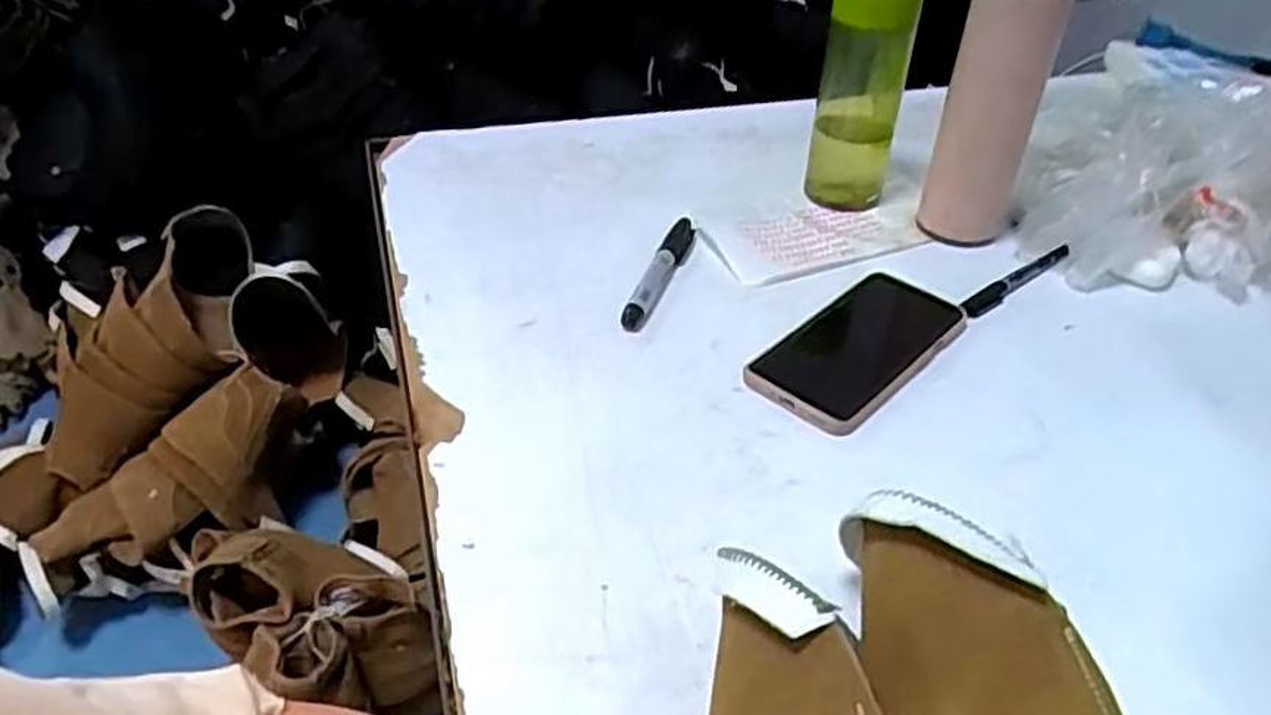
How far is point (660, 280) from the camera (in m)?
0.662
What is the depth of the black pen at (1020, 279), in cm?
69.5
